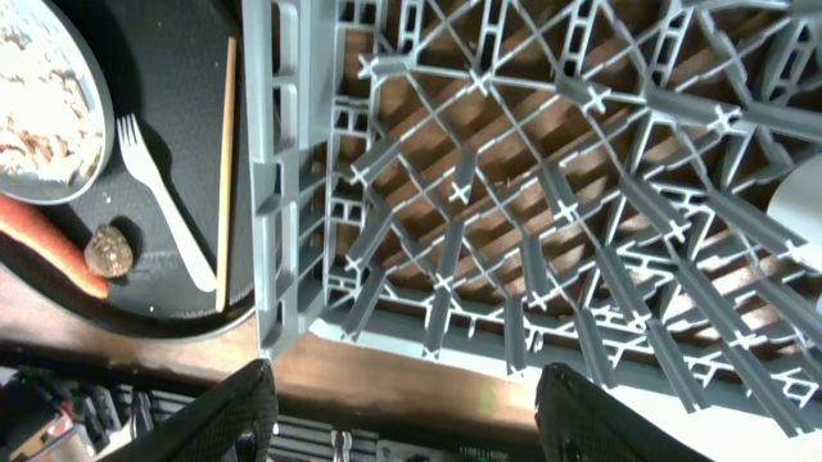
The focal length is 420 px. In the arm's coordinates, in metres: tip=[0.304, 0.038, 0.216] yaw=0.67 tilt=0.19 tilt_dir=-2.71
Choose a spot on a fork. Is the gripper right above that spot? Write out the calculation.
Fork: pixel (168, 211)
Going straight down, the gripper lands at: (458, 192)
Gap right in the image ≈ -0.254 m
Gap up in the image ≈ -0.054 m
Image right, in the arm's axes = (cos(yaw), sin(yaw)) = (cos(0.67), sin(0.67)) = (0.784, 0.621)
Image up, in the arm's axes = (-sin(yaw), cos(yaw)) = (-0.621, 0.784)
Move = gap right × image right + gap up × image up = -0.254 × (0.784, 0.621) + (-0.054) × (-0.621, 0.784) = (-0.166, -0.200) m
Goal = tip + move = (0.304, 0.038) + (-0.166, -0.200) = (0.138, -0.162) m
Length of the move = √((-0.166)² + (-0.200)²) = 0.260 m
Lined up (within 0.02 m)? 0.260 ≥ 0.02, so no
